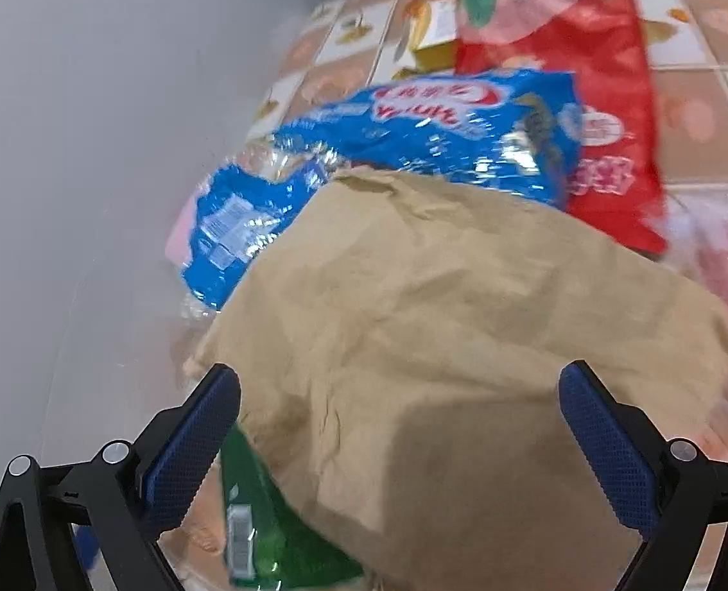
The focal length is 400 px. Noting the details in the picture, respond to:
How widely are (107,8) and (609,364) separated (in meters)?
0.48

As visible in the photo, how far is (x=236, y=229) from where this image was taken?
207mm

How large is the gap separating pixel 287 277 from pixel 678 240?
18.4 centimetres

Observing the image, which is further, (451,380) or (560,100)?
(560,100)

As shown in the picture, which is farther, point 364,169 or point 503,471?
point 364,169

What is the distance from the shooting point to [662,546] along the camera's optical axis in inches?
1.55

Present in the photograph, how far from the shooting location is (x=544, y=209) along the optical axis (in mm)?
113

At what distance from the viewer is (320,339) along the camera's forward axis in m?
0.15

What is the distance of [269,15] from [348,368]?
53.9 cm

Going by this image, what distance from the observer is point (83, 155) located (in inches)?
10.78

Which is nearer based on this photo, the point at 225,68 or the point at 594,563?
the point at 594,563

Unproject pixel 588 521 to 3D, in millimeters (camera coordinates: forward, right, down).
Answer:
(103, 73, 80)

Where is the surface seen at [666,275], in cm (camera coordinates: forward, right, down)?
(10.5, 10.1, -0.5)

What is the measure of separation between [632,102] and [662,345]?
14.9 cm

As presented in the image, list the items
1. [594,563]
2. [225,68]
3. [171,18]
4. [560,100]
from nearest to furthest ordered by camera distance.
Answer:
[594,563]
[560,100]
[171,18]
[225,68]

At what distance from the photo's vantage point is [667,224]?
0.492 ft

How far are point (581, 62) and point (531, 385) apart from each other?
197mm

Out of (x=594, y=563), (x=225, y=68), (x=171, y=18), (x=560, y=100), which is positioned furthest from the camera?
(x=225, y=68)

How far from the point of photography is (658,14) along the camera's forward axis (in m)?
0.17

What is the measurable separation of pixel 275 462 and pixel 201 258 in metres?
0.12

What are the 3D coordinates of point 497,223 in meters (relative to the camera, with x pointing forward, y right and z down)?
(0.121, 0.043, -0.023)

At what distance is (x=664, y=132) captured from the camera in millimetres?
160

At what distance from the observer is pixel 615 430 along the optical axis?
71mm
